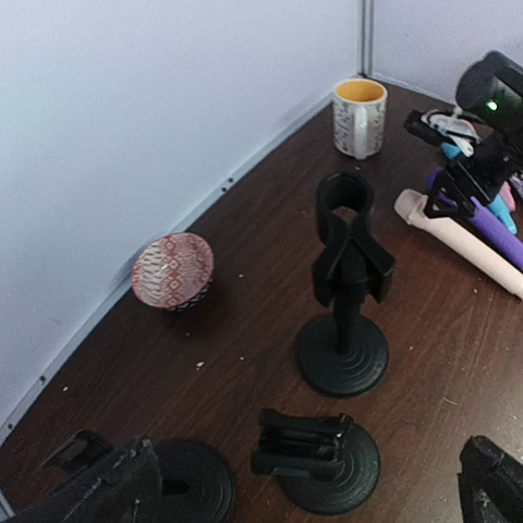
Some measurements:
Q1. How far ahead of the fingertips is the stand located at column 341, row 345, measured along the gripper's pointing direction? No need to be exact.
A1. About 11 in

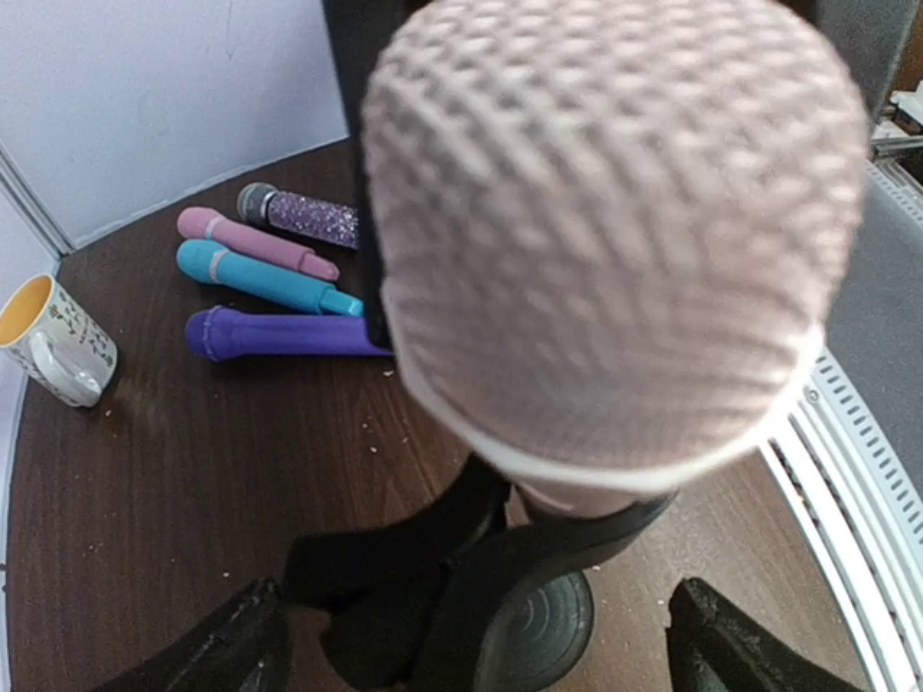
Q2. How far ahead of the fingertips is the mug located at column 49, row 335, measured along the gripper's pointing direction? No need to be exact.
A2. About 9 in

